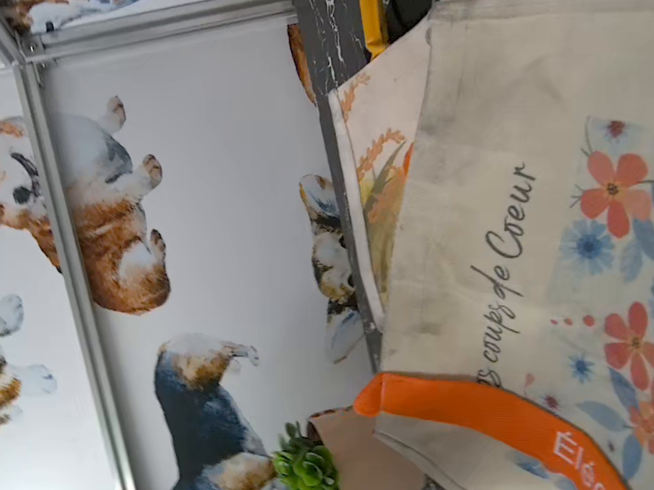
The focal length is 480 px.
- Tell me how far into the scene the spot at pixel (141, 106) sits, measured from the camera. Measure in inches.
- Approximately 28.3 in
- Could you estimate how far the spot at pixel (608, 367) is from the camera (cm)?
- Approximately 27.9 cm
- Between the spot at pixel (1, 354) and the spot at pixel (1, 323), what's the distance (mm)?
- Approximately 44 mm
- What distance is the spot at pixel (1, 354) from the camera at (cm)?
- Approximately 63.8 cm
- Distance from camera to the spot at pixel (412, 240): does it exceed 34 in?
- No
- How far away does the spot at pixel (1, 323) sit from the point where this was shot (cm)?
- Approximately 64.0 cm
